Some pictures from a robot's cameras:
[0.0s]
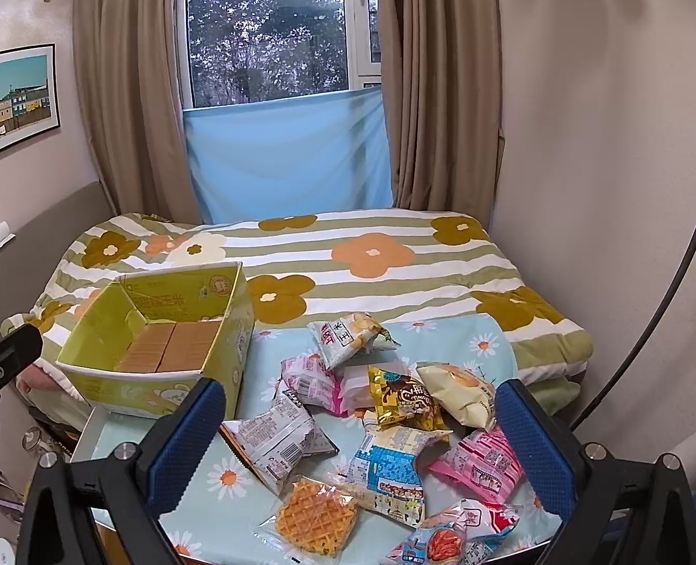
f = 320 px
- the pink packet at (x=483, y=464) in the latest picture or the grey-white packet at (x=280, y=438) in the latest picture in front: pink packet
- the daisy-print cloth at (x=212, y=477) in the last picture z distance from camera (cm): 32.2
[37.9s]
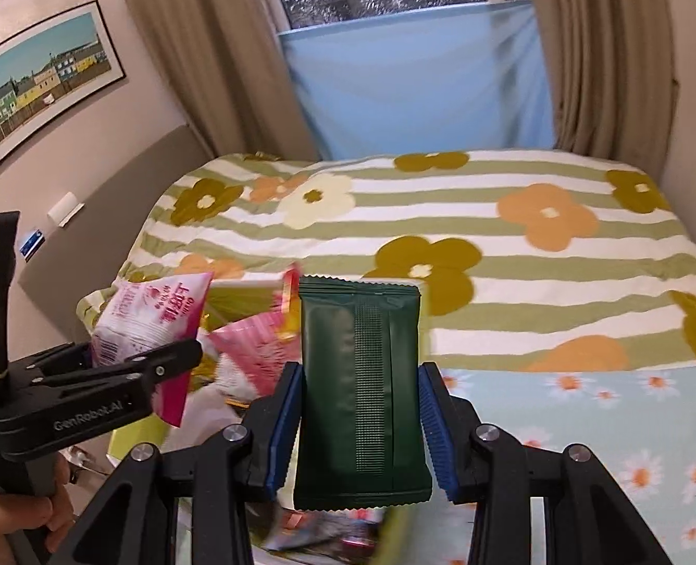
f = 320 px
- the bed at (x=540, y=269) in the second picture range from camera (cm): 60.8
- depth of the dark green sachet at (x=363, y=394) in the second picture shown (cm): 11.0
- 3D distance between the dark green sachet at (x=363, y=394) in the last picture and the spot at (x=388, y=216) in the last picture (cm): 80.0
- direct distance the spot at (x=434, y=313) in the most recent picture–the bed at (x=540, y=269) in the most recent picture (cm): 26.6
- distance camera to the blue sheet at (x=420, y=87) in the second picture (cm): 111.2
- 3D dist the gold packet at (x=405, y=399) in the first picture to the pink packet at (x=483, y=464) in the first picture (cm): 12.0
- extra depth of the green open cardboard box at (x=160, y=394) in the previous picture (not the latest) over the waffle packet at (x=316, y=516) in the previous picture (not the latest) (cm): 7.3
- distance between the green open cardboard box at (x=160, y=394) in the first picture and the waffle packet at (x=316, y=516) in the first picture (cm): 24.0
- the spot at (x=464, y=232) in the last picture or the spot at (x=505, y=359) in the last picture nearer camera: spot at (x=505, y=359) in the last picture
